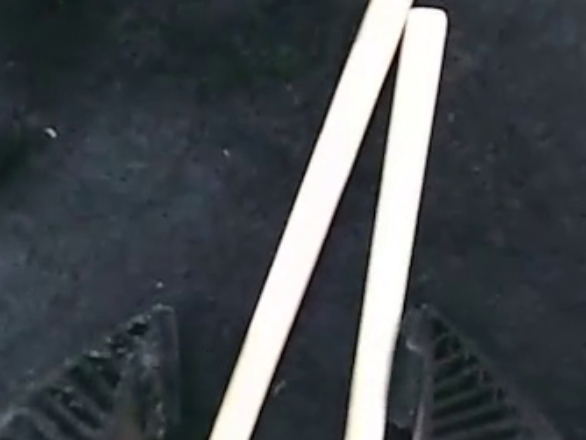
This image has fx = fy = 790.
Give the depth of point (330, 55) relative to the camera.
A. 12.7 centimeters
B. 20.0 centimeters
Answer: A.
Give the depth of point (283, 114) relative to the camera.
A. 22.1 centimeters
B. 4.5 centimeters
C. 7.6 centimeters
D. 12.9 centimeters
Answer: D.
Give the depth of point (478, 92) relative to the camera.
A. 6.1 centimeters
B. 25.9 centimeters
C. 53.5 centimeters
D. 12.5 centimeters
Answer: D.
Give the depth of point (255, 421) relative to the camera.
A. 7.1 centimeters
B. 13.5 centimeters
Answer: B.
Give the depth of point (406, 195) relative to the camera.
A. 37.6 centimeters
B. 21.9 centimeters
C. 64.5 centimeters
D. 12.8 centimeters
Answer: D.
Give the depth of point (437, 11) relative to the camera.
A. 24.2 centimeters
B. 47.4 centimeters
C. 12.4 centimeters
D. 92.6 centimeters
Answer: C.
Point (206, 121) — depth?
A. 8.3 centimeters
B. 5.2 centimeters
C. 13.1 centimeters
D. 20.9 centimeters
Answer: C.
